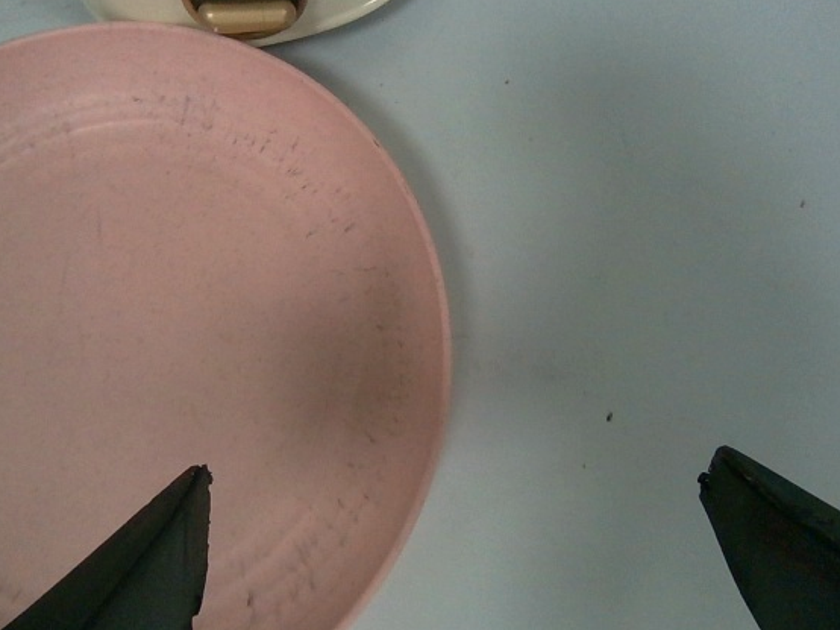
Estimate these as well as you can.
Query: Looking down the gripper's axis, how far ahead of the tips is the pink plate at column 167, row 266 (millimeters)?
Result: 126 mm more.
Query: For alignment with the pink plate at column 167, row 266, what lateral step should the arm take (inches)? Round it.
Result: Approximately 3 in left.
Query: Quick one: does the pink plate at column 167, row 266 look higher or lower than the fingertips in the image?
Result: The pink plate at column 167, row 266 is higher in the image.
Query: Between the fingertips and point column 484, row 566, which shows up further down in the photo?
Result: In the photo, point column 484, row 566 appears further down.
